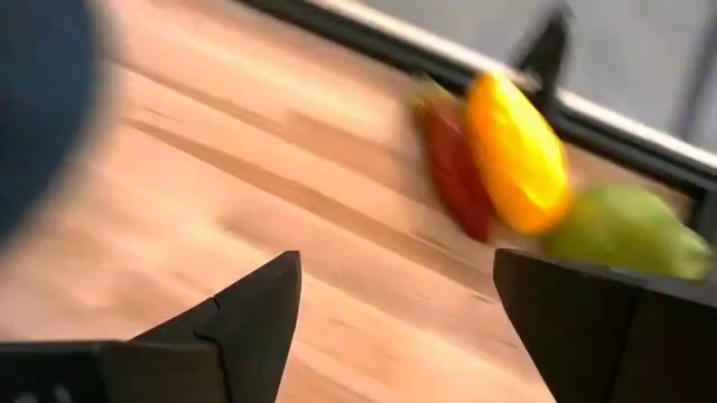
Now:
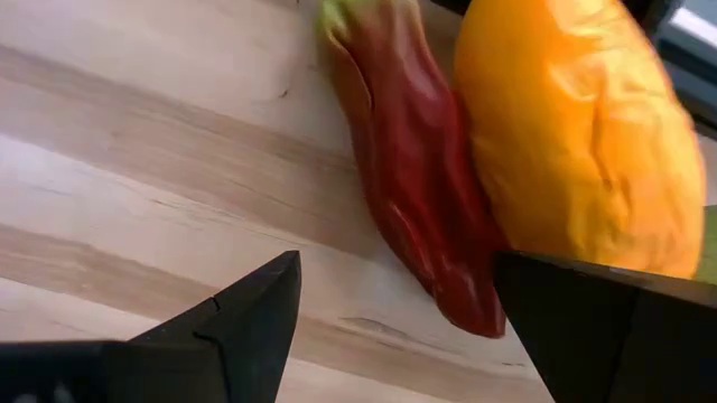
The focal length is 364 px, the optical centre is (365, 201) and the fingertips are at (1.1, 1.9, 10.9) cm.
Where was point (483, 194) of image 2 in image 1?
[479, 182]
